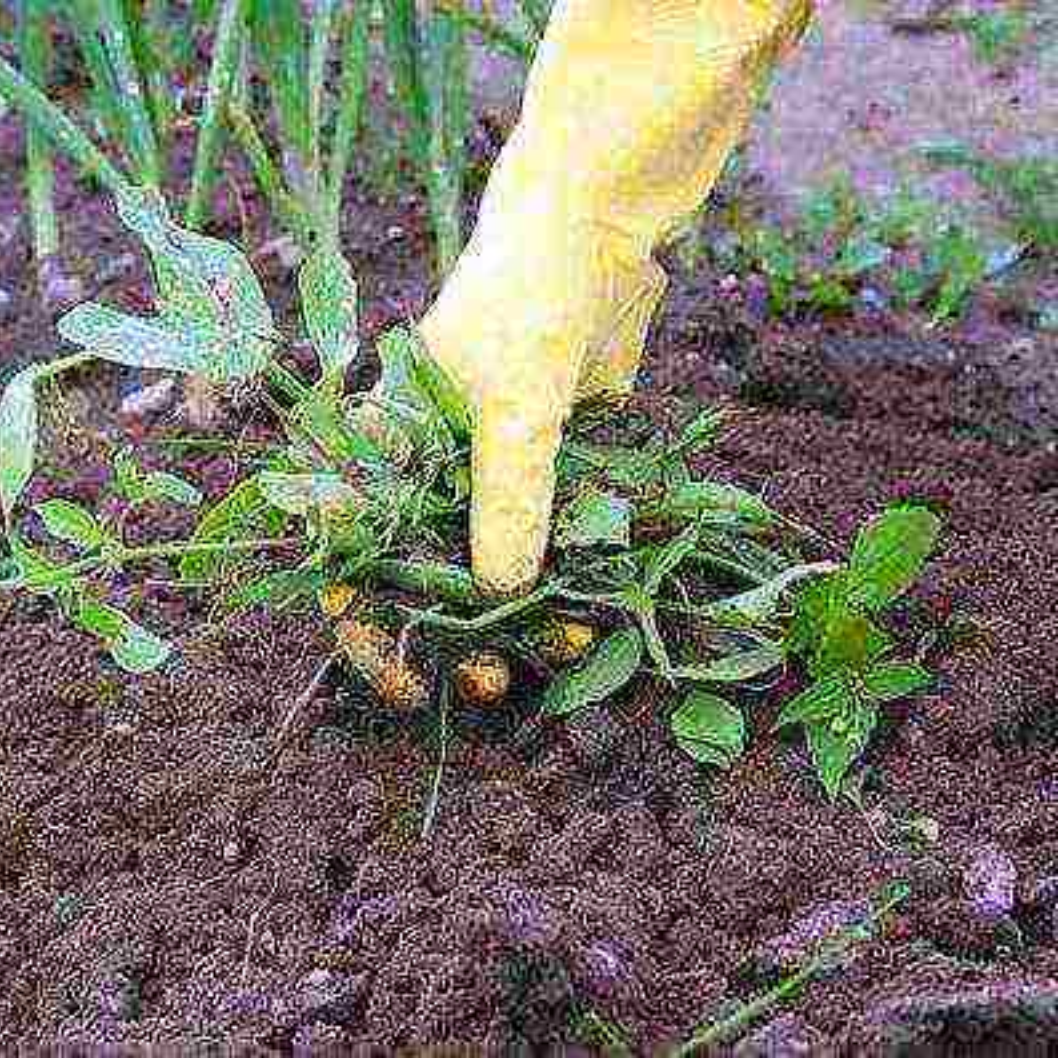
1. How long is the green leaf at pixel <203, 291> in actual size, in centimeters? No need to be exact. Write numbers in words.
Seven centimetres.
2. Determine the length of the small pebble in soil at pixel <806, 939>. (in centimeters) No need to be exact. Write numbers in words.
Four centimetres.
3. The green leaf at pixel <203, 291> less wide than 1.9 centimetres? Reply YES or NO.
NO.
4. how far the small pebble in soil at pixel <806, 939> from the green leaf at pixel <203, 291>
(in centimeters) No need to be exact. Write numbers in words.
Twenty-nine centimetres.
